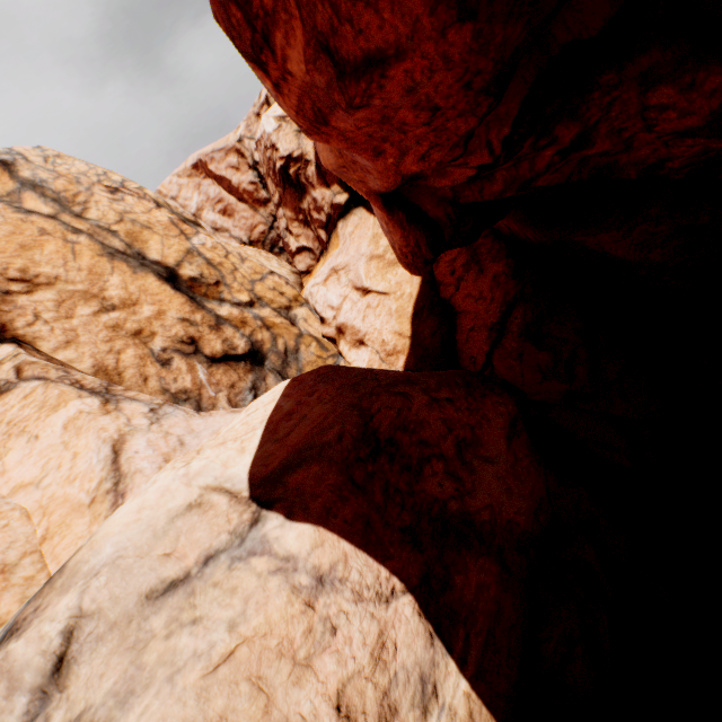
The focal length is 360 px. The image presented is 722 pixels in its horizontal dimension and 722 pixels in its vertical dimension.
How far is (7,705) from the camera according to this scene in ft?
6.63

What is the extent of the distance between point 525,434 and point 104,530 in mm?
4197

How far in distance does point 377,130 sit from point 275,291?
16.7 metres

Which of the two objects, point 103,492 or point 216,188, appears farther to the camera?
point 216,188

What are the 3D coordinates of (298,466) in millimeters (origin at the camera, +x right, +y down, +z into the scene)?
(-492, 829, 2836)

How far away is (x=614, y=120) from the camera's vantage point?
15.4 feet

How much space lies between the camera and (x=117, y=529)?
260 centimetres

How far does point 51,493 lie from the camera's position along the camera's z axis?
7.71m

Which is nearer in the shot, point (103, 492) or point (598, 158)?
point (598, 158)

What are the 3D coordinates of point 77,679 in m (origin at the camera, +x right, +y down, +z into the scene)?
(-1.67, 1.88, 2.13)

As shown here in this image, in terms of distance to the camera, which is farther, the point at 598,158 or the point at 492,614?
the point at 598,158

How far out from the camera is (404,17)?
106 inches

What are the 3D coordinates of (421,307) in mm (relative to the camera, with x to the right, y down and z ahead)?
(3179, -2823, 19016)

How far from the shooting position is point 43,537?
712 centimetres

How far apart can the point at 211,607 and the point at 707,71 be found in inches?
235

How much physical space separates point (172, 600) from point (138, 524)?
2.06 feet

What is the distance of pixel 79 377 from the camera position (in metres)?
10.2

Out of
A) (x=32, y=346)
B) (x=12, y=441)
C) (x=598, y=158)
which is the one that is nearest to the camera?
(x=598, y=158)

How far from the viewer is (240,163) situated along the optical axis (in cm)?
3106

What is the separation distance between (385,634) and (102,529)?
7.16ft

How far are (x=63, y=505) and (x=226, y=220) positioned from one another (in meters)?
32.5

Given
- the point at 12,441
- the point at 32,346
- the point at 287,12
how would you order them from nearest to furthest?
the point at 287,12
the point at 12,441
the point at 32,346

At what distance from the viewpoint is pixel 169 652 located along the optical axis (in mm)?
2164
